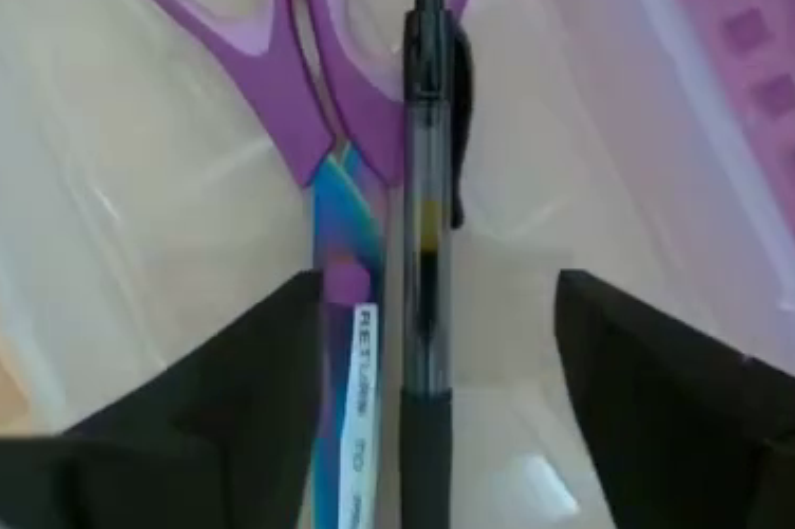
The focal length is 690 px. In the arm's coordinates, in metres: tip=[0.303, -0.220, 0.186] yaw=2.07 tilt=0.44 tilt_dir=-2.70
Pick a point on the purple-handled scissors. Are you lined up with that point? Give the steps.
Purple-handled scissors: pixel (328, 7)
Where the gripper would land: (421, 283)
Gap right in the image ~ -0.019 m
Gap up in the image ~ 0.057 m
Image right, in the arm's axes = (cos(yaw), sin(yaw)) = (cos(2.07), sin(2.07)) = (-0.479, 0.878)
Image up, in the arm's axes = (-sin(yaw), cos(yaw)) = (-0.878, -0.479)
Move = gap right * image right + gap up * image up = -0.019 * (-0.479, 0.878) + 0.057 * (-0.878, -0.479) = (-0.041, -0.044) m
Target = tip + move = (0.303, -0.220) + (-0.041, -0.044) = (0.262, -0.264) m
Length of the move = sqrt((-0.041)**2 + (-0.044)**2) = 0.060 m
Lined up (within 0.02 m)? 0.060 >= 0.02, so no
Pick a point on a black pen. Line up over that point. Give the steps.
Black pen: pixel (428, 155)
Where the gripper would land: (421, 283)
Gap right in the image ~ 0.001 m
Gap up in the image ~ 0.025 m
Image right, in the arm's axes = (cos(yaw), sin(yaw)) = (cos(2.07), sin(2.07)) = (-0.479, 0.878)
Image up, in the arm's axes = (-sin(yaw), cos(yaw)) = (-0.878, -0.479)
Move = gap right * image right + gap up * image up = 0.001 * (-0.479, 0.878) + 0.025 * (-0.878, -0.479) = (-0.022, -0.011) m
Target = tip + move = (0.303, -0.220) + (-0.022, -0.011) = (0.281, -0.231) m
Length of the move = sqrt((-0.022)**2 + (-0.011)**2) = 0.025 m
Lined up before moving (within 0.02 m)? 0.025 >= 0.02, so no
